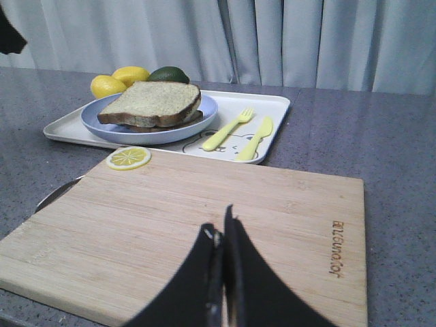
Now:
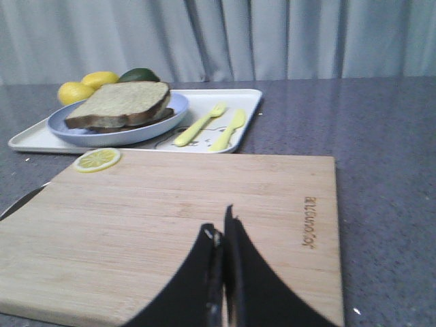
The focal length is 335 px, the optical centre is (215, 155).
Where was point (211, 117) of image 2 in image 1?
[239, 123]
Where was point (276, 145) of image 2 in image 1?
[303, 159]
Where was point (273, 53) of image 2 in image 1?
[305, 61]
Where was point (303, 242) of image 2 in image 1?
[330, 269]
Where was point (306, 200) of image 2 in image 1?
[333, 224]
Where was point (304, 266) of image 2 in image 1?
[331, 292]
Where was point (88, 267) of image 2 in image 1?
[121, 269]
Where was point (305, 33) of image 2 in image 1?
[339, 44]
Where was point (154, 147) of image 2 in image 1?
[183, 149]
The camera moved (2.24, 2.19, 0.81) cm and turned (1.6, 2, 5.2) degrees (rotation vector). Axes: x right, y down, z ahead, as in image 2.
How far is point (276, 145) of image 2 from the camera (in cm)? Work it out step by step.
Match in image 1: (303, 159)
Lens distortion: small
Corrected for the turn = (303, 159) rotated by (-1.6, -2, -5.2) degrees = (291, 161)
Parallax in y = 161 - 145 = 16 px
Pixels from centre = 161 - 155 = 6 px
Depth = (focal length * move down - pixels from centre * move ahead) / parallax = (335 * 2.19 - 6 * 0.81) / 16 = (733.65 - 4.86) / 16 = 728.79 / 16 = 45.5 cm
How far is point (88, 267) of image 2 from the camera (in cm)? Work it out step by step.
Match in image 1: (121, 269)
Lens distortion: small
Corrected for the turn = (121, 269) rotated by (-1.6, -2, -5.2) degrees = (119, 290)
Parallax in x = 119 - 88 = 31 px
Pixels from centre = 119 - 215 = -96 px
Depth = (focal length * move right - pixels from centre * move ahead) / parallax = (335 * 2.24 - (-96) * 0.81) / 31 = (750.4 - (-77.76)) / 31 = 828.16 / 31 = 26.7 cm
